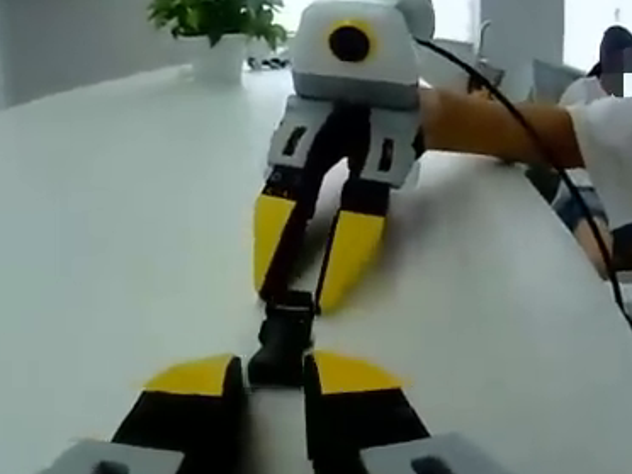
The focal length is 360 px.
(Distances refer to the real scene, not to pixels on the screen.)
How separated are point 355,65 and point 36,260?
0.216 m

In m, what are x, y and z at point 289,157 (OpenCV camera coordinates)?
(-0.014, -0.043, 0.193)

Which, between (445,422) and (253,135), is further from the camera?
(253,135)

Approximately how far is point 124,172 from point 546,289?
13.25 inches

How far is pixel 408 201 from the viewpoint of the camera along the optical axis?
0.262 metres

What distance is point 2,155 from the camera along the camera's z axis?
32.2 cm

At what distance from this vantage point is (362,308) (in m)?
0.164

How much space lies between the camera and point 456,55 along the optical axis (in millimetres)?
2025

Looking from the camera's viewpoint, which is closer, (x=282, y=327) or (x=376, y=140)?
(x=282, y=327)

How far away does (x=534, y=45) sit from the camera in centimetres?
182.0

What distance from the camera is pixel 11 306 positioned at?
5.19 inches

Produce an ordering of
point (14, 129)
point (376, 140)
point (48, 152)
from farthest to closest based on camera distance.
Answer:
1. point (14, 129)
2. point (48, 152)
3. point (376, 140)

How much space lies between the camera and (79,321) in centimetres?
13.5

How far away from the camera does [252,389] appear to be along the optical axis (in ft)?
0.385

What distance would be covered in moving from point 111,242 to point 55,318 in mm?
72

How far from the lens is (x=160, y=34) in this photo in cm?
211.4

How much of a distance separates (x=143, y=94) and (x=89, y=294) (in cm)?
65.7

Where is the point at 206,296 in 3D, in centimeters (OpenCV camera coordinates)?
(-5.1, 2.9, 16.3)

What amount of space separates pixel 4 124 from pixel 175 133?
17.07 inches

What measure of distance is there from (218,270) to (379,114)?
127mm

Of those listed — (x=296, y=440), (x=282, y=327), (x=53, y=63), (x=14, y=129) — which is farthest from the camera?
(x=53, y=63)

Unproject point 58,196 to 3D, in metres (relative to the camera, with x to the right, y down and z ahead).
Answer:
(-0.211, -0.028, 0.241)

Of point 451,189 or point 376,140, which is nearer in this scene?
point 376,140
